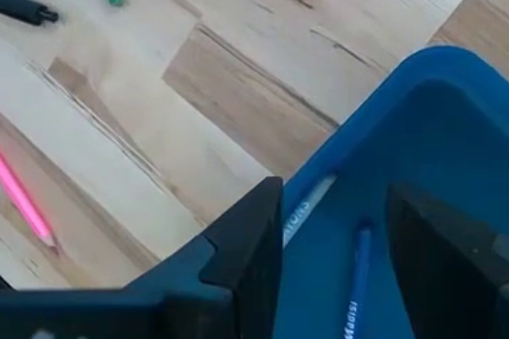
Input: After a 4cm push forward along its pointing axis, is the end effector still shy of the blue pen? (Y/N)
Output: Y
Input: What two moves in the plane normal to the approach direction would put the TCP in line with the blue pen? A rough figure will do.
Output: 2cm to the right; 8cm down
